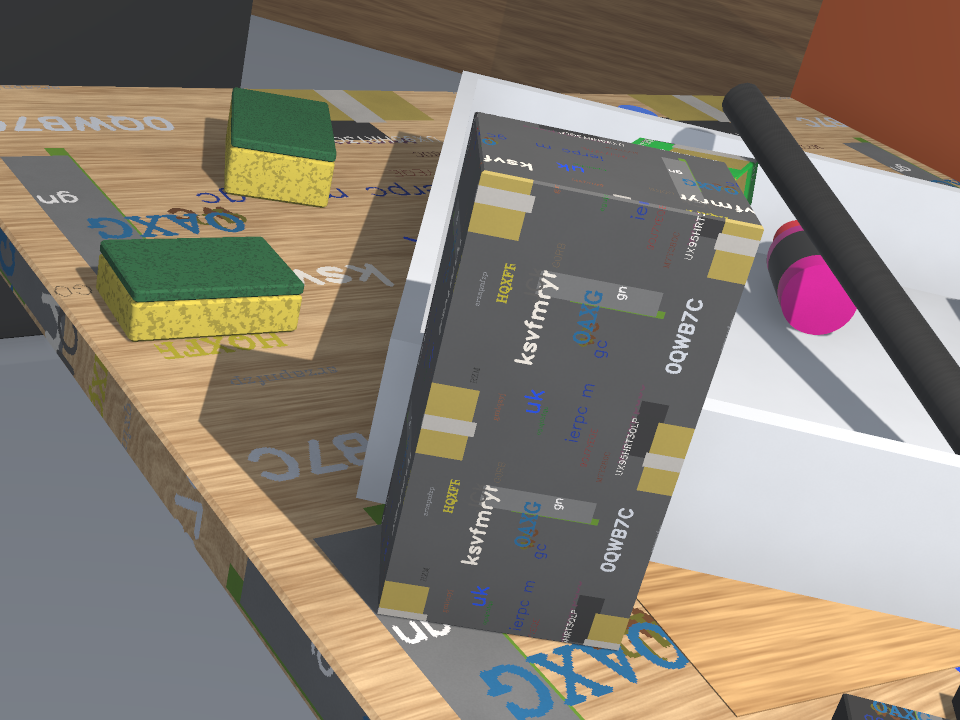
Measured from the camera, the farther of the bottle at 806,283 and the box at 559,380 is the bottle.
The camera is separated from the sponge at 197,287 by 0.62 meters.
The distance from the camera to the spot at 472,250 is 0.42 meters.
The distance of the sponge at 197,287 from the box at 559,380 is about 0.24 meters.
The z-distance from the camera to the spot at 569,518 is 0.47 meters.
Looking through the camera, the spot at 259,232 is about 0.76 meters away.
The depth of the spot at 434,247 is 0.60 meters.
